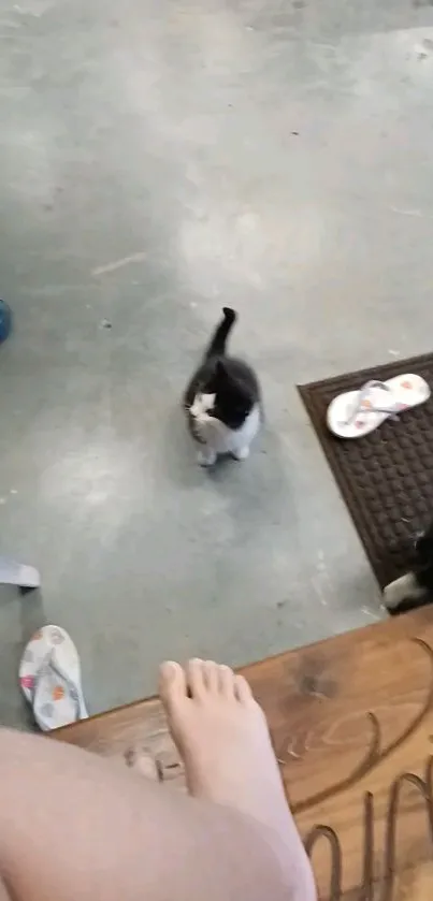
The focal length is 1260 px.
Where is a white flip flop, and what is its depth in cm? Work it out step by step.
Position in the image: (53, 679)
Opposite edges: (45, 626), (59, 726)
Apparent span = sqrt((59 - 45)**2 + (726 - 626)**2) = 101 px
True span ~ 22.0 cm
Distance = focal length * true span / apparent span = 1260 * 22.0 / 101 = 274.5 cm
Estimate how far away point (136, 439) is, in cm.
305.1
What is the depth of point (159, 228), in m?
3.360
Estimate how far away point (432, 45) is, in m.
3.686
